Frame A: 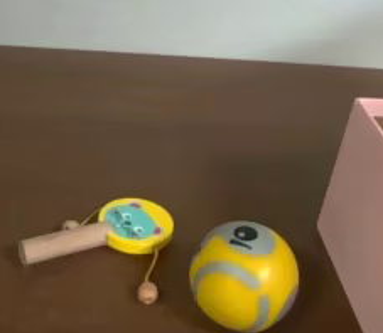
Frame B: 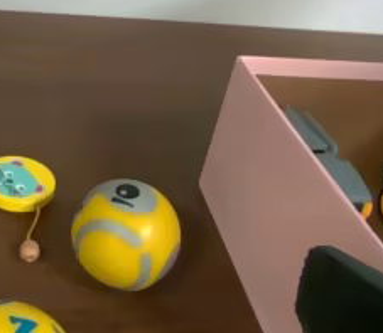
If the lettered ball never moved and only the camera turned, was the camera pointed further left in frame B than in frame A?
no
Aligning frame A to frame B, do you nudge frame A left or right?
left
